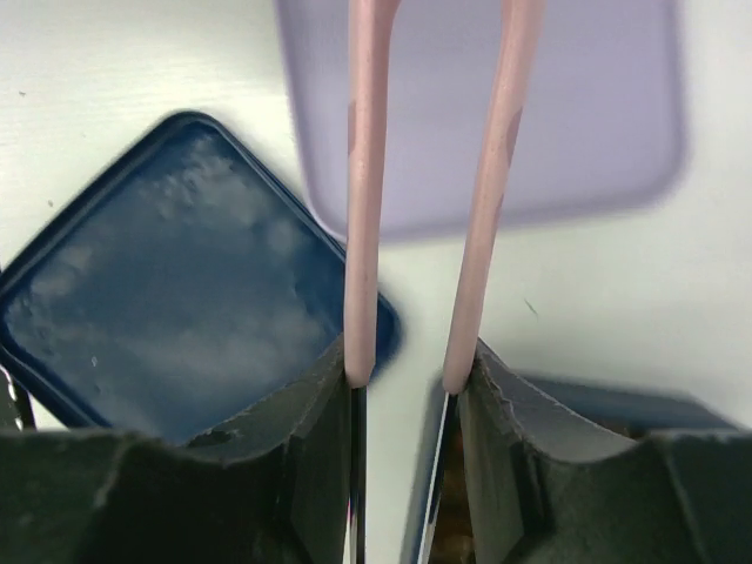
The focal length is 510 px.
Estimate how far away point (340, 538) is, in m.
0.10
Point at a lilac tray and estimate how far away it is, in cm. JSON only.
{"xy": [597, 161], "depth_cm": 29.8}
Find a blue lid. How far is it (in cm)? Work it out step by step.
Pixel: (161, 310)
Edge pixels: (54, 413), (286, 193)
Size in the image = sqrt((286 - 54)**2 + (413 - 193)**2) = 320 px
Physical size ~ 19.2 cm
Depth = focal length * physical size / size in the image = 510 * 19.2 / 320 = 30.6 cm
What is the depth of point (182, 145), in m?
0.28
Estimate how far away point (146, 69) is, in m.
0.28
